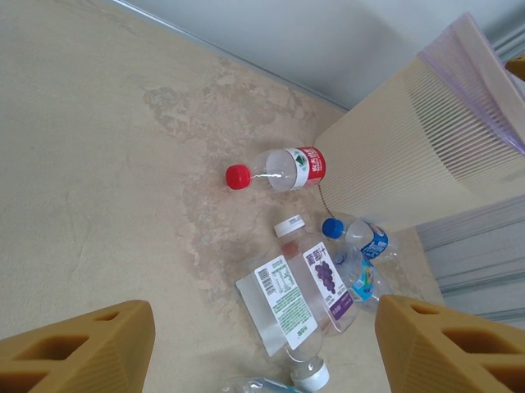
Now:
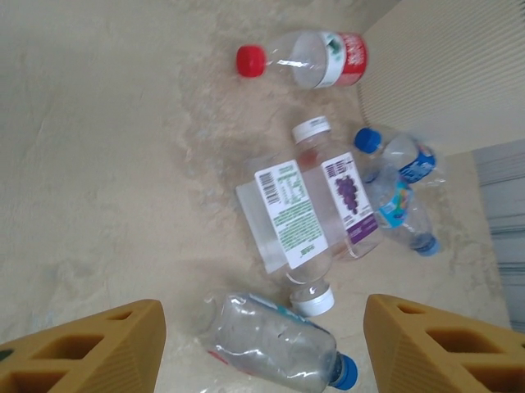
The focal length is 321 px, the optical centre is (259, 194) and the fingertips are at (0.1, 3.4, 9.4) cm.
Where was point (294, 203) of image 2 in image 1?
[287, 291]
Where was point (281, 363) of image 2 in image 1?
out of view
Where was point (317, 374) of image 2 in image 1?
out of view
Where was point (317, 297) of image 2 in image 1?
[315, 373]
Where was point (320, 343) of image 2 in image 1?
out of view
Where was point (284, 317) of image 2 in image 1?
out of view
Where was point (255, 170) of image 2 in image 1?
[254, 268]
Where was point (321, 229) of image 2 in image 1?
[310, 311]
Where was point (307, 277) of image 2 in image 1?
[305, 356]
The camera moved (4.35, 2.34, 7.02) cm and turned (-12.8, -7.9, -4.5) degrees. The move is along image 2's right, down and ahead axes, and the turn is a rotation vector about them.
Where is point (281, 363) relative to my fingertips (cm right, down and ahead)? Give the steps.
In image 1: out of view, so can't triangulate
Estimated depth: about 25.6 cm
Right of the camera = (x - centre x) * depth / focal length = (281 - 259) * 25.6 / 321 = 1.8 cm
Down from the camera = (y - centre y) * depth / focal length = (363 - 194) * 25.6 / 321 = 13.5 cm
From the fingertips = (right, down, depth) - fingertips = (1.8, 13.5, 25.6) - (0.1, 3.4, 9.4) = (1.7, 10.1, 16.2) cm
Is that point where the fingertips would close? no
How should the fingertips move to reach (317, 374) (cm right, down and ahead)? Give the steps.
In image 1: out of view, so can't triangulate
Estimated depth: about 27.3 cm
Right of the camera: about 5.0 cm
Down from the camera: about 15.5 cm
From the fingertips = (right, down, depth) - fingertips = (5.0, 15.5, 27.3) - (0.1, 3.4, 9.4) = (4.9, 12.1, 17.9) cm
Is that point where the fingertips would close? no
